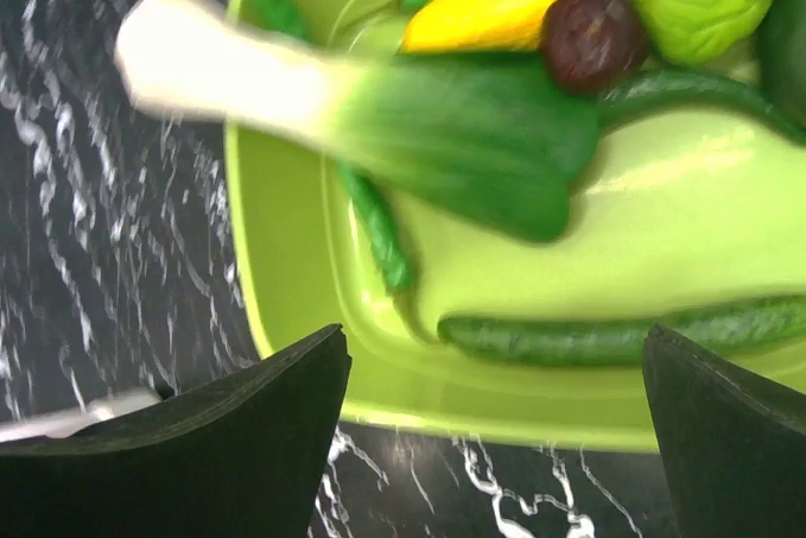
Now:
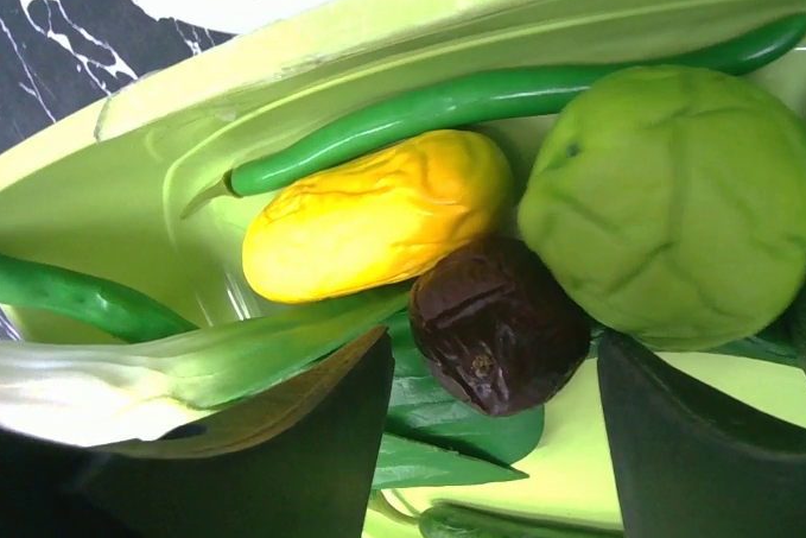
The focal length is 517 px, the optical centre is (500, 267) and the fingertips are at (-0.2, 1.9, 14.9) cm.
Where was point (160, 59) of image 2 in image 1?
out of view
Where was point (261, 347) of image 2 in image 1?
[411, 75]
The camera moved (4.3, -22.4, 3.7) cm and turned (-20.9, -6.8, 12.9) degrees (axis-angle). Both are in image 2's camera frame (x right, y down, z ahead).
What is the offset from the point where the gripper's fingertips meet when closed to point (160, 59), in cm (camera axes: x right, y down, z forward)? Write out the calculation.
In image 1: out of view, so can't triangulate
Estimated depth ≈ 21.8 cm
Right of the camera ≈ -14.6 cm
Down from the camera ≈ -8.9 cm
Offset = (right, down, depth) - fingertips = (-14.6, -8.9, 21.8) - (-0.2, 1.9, 14.9) = (-14.4, -10.8, 6.9) cm
Between the fingers? no
